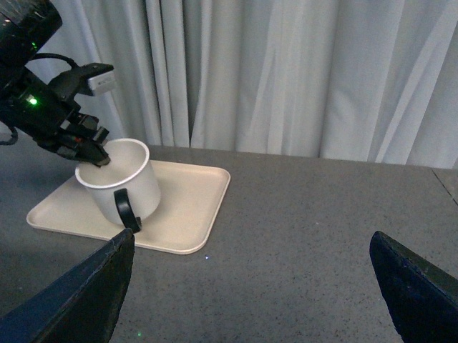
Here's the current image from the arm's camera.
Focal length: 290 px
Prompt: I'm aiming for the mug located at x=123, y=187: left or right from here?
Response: left

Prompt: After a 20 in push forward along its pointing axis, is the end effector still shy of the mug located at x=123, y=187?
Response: No.

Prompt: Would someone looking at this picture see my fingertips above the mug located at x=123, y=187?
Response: No.

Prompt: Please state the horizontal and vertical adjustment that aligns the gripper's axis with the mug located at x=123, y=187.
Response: Left by 5.7 in, then down by 5.0 in.

